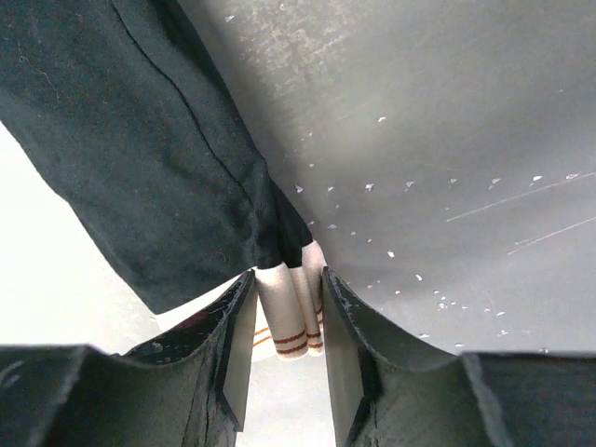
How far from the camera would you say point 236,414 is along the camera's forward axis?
0.295 ft

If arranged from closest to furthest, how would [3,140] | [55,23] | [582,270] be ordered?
[55,23], [582,270], [3,140]

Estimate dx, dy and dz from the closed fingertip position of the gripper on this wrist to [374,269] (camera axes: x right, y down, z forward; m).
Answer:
(0.036, -0.002, 0.006)

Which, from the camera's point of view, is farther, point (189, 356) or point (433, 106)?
point (433, 106)

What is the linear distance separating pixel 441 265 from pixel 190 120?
11.1 cm

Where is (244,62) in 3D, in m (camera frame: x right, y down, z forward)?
(-0.019, -0.059, 0.130)

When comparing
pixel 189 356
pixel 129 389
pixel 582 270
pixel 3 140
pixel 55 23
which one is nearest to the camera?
pixel 129 389

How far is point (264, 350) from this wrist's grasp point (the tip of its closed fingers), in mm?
46

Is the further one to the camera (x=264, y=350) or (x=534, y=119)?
(x=264, y=350)

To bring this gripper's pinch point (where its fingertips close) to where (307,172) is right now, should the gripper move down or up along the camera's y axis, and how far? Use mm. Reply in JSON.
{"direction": "up", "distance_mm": 41}

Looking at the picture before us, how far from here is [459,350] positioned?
165 mm

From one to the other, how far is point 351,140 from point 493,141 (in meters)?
0.049

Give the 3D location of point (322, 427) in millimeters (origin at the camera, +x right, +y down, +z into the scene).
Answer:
(14, 113, 203)

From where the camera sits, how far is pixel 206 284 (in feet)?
0.491

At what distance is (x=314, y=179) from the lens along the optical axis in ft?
0.471

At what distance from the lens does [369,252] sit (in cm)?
15.2

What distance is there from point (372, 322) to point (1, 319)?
23.5 cm

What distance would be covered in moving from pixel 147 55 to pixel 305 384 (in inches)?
6.50

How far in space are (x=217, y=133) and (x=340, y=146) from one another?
0.045 meters

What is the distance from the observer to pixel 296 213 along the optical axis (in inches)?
5.67

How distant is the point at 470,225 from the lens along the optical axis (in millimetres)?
140

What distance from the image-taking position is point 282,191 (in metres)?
0.145

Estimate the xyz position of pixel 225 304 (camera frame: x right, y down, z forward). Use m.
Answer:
(-0.020, 0.022, 0.103)

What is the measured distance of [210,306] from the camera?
101 millimetres

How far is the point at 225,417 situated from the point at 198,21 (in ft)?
0.409

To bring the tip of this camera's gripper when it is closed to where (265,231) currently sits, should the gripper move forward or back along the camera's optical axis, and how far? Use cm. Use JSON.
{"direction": "back", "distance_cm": 1.8}

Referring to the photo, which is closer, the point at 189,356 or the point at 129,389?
the point at 129,389
